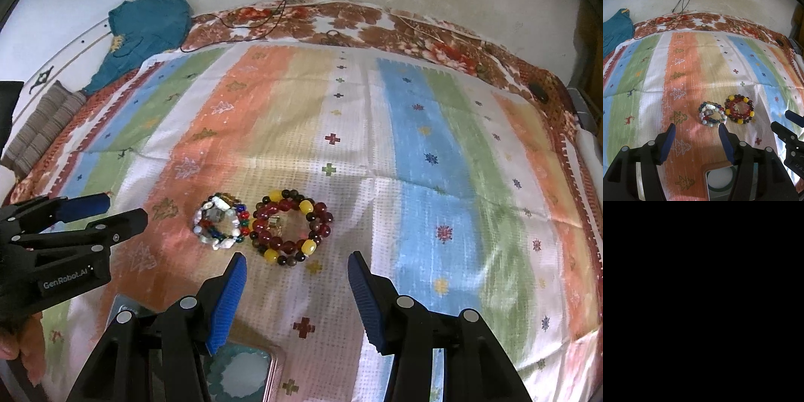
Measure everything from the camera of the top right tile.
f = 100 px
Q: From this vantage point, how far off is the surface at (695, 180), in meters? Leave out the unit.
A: 0.143
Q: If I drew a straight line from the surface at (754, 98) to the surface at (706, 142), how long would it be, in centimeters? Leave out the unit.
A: 18.5
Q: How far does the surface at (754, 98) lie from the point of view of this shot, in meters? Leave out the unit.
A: 0.256
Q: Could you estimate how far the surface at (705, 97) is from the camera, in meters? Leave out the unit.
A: 0.244
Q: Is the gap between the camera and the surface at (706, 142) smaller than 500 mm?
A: yes
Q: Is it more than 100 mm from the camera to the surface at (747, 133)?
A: yes
